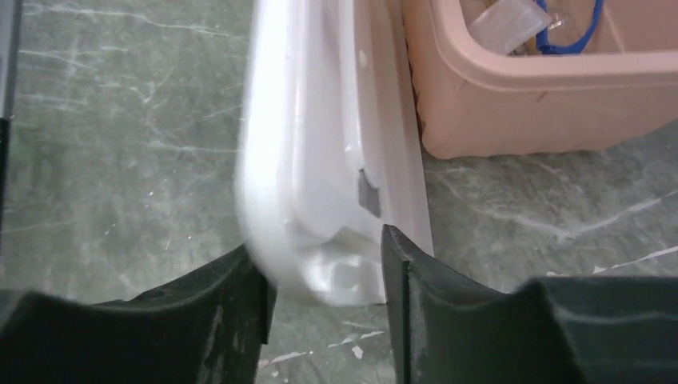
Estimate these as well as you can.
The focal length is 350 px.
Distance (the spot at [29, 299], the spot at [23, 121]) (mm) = 385
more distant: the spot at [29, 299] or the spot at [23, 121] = spot at [23, 121]
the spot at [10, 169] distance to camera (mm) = 294
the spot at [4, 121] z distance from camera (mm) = 309
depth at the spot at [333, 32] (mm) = 134
